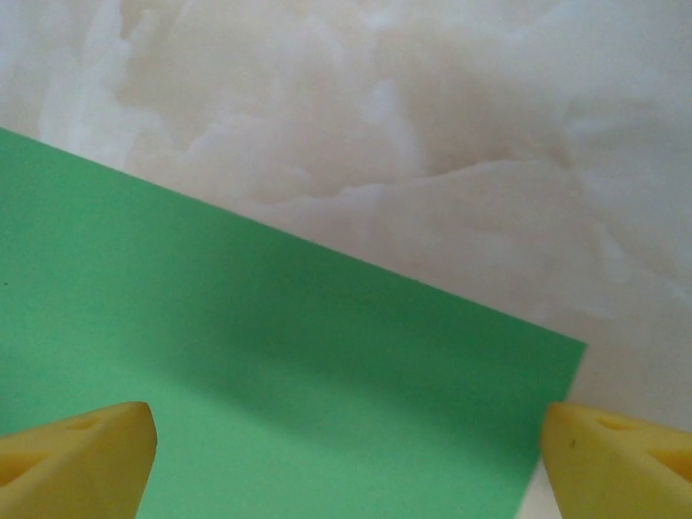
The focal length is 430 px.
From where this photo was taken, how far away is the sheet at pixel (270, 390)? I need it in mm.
112 millimetres.

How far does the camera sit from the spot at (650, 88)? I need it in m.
0.092 metres.

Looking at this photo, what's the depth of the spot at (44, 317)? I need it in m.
0.127 metres.

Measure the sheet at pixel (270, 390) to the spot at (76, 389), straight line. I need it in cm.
6.2 centimetres.

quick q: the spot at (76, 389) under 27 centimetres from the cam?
Yep.

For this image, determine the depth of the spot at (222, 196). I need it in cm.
11.4 centimetres.

